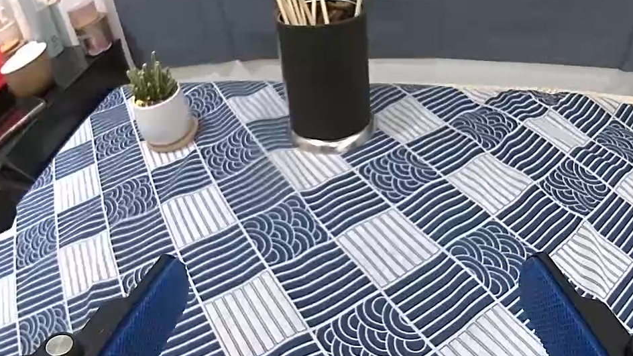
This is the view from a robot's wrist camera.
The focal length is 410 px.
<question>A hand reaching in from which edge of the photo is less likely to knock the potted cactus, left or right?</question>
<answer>right</answer>
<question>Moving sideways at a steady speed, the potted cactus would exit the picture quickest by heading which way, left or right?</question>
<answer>left</answer>
